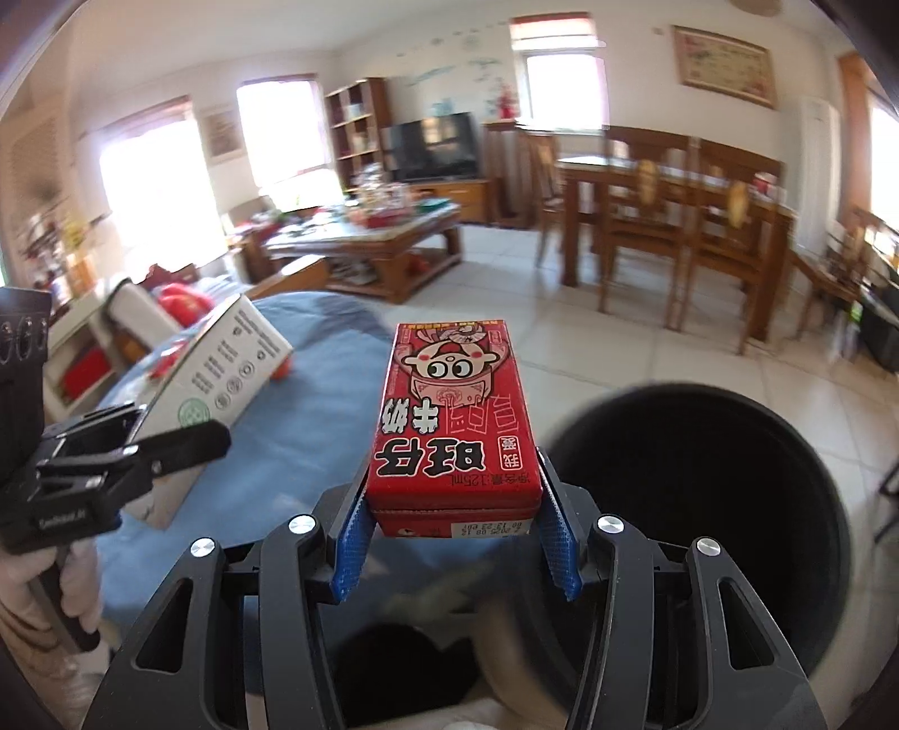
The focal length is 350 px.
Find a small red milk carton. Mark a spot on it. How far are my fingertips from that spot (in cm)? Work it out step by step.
Where the fingertips would meet: pixel (453, 472), depth ≈ 12.9 cm
Small red milk carton: pixel (455, 426), depth ≈ 10.3 cm
Ahead = object depth - fingertip depth = 10.3 - 12.9 = -2.6 cm
Right of the fingertips ≈ 0.0 cm
Down from the fingertips ≈ -2.2 cm
Distance = √(ahead² + right² + down²) = √((-2.6)² + 0.0² + (-2.2)²) = 3.4 cm
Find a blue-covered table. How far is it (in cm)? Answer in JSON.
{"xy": [293, 438], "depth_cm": 27.9}
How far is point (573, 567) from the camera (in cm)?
6.6
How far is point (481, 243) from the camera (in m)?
2.824
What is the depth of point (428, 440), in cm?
10.0
